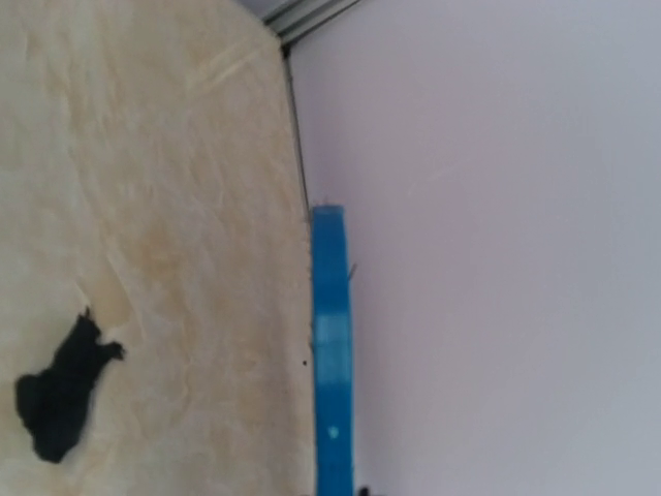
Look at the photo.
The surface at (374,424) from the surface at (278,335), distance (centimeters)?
roughly 10.9 centimeters

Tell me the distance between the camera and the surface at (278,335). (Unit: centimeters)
roughly 35.3 centimeters

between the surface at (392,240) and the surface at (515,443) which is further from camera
the surface at (392,240)

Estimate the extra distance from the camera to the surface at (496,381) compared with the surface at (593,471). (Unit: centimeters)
roughly 5.2 centimeters

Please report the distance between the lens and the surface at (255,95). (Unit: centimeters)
roughly 45.0 centimeters

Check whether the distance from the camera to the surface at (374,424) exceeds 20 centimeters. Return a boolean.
true

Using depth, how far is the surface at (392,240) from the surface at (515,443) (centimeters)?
roughly 18.5 centimeters

